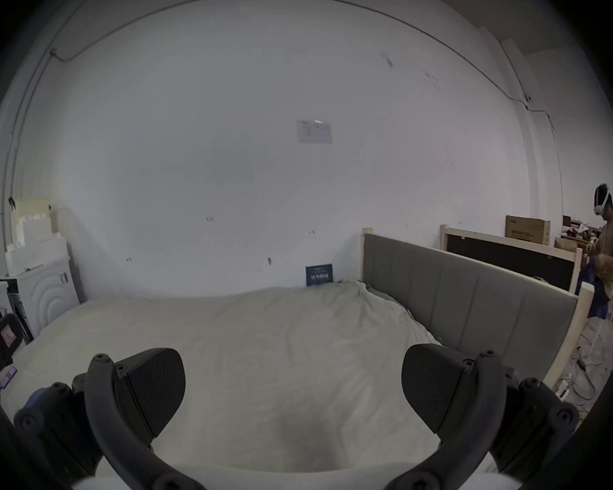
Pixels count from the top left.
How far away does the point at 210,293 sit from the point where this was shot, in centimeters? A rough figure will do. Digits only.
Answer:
115
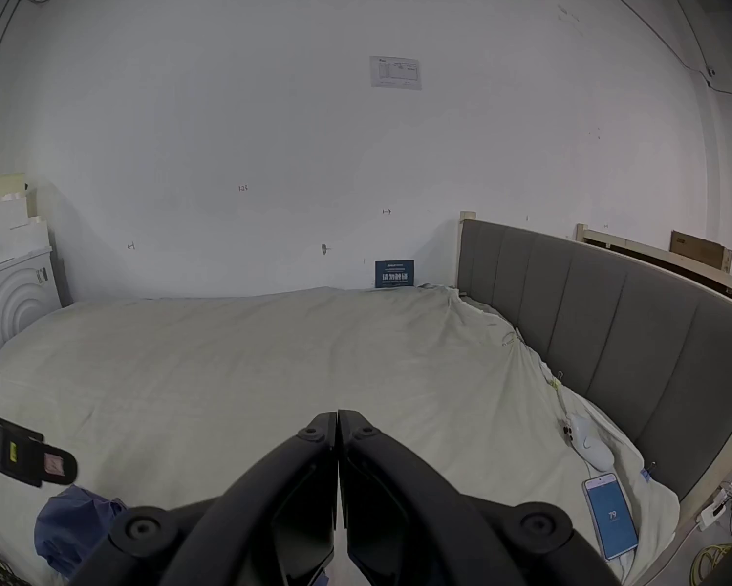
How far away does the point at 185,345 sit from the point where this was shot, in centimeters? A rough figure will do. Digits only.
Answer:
68
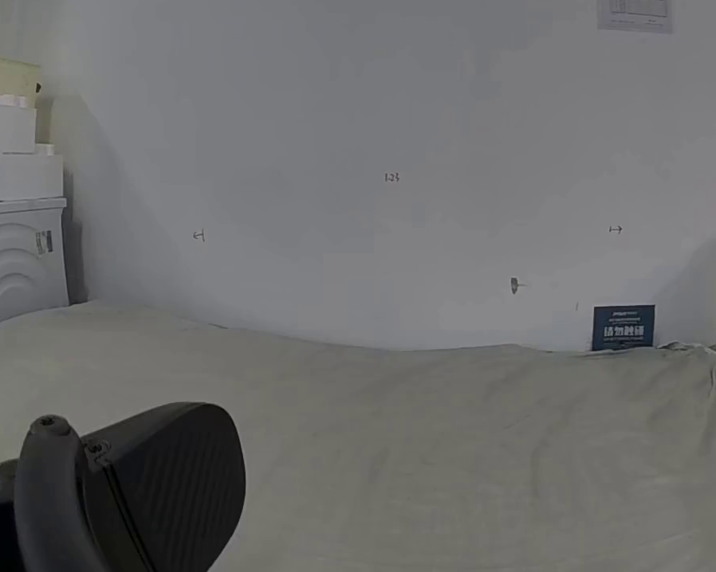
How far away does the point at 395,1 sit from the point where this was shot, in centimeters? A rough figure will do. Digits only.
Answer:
110
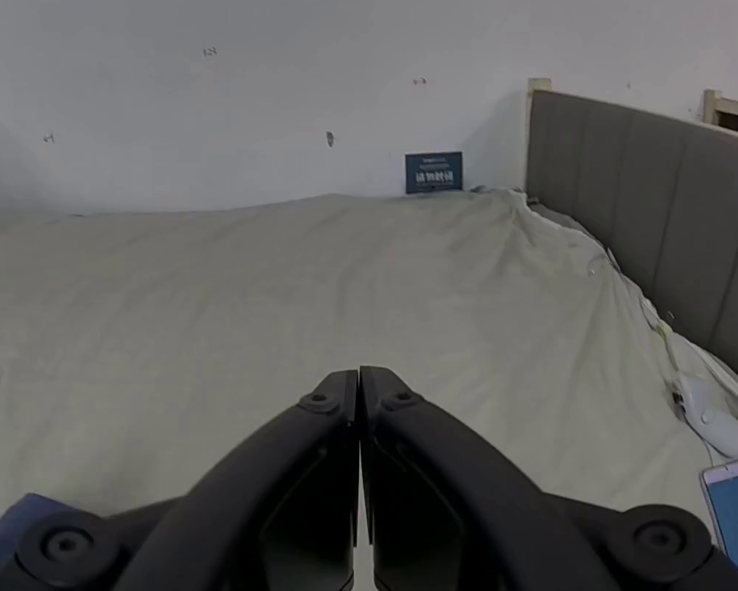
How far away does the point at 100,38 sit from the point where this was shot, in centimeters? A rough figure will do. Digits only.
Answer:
93
